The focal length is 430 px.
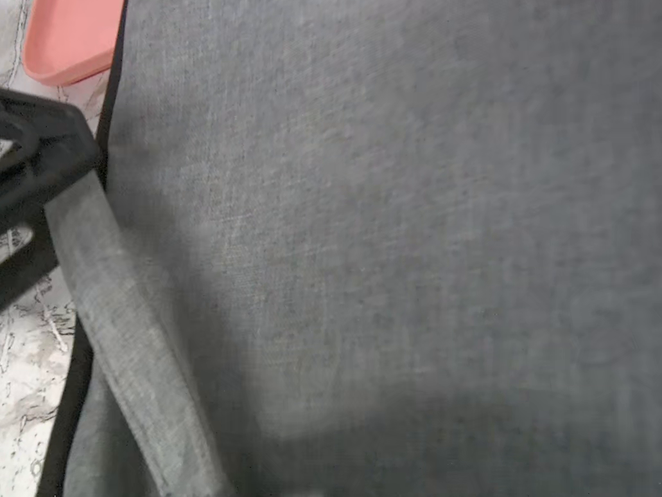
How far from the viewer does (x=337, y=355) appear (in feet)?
0.33

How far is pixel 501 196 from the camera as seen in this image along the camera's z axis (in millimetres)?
99

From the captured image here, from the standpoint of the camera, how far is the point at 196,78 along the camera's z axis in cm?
13.9

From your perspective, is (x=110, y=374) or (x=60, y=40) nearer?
(x=110, y=374)

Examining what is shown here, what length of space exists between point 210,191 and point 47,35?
0.761 feet

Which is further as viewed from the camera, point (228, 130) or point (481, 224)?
point (228, 130)

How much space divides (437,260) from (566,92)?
4.1 centimetres

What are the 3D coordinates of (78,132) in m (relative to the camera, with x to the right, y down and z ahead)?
(-0.073, -0.031, 0.119)

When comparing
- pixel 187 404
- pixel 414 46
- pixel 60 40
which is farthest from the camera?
pixel 60 40

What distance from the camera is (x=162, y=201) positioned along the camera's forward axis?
12.8 centimetres

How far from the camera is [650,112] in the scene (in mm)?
96

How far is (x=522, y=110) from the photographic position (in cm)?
10.4

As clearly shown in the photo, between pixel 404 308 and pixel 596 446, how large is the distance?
4.1 centimetres

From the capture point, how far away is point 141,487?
0.10 m

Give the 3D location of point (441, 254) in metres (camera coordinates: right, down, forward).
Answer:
(0.024, 0.002, 0.100)

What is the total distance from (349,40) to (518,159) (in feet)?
0.18

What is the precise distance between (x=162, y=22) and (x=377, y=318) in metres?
0.12

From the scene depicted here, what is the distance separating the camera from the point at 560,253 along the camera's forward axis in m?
0.09

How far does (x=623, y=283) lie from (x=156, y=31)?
15.3 centimetres

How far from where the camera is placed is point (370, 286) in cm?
10.3

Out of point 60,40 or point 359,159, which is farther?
point 60,40

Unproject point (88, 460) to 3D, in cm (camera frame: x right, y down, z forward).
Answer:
(-6.4, 5.2, 10.2)

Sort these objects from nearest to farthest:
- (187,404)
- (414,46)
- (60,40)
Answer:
1. (187,404)
2. (414,46)
3. (60,40)
